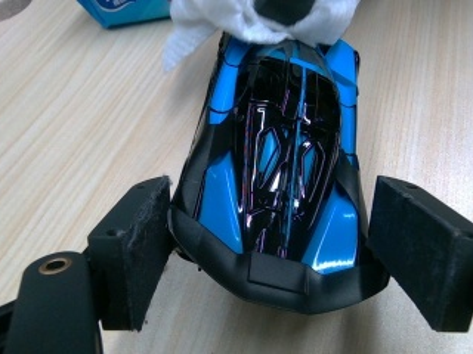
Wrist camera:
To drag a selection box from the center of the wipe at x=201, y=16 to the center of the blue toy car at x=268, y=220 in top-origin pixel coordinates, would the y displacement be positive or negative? Positive.
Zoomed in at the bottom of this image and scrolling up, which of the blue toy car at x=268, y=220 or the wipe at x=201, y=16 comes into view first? The blue toy car.
